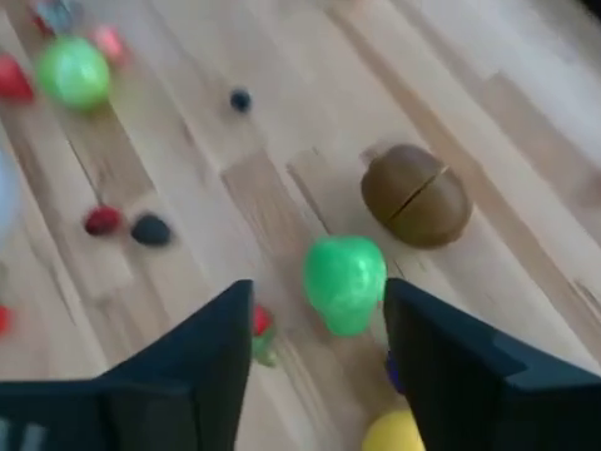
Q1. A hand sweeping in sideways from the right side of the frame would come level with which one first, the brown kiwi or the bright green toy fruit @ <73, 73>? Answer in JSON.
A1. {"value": "the brown kiwi"}

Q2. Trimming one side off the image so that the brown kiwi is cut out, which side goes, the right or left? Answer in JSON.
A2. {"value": "right"}

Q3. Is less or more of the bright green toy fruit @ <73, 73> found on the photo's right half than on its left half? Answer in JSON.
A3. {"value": "less"}

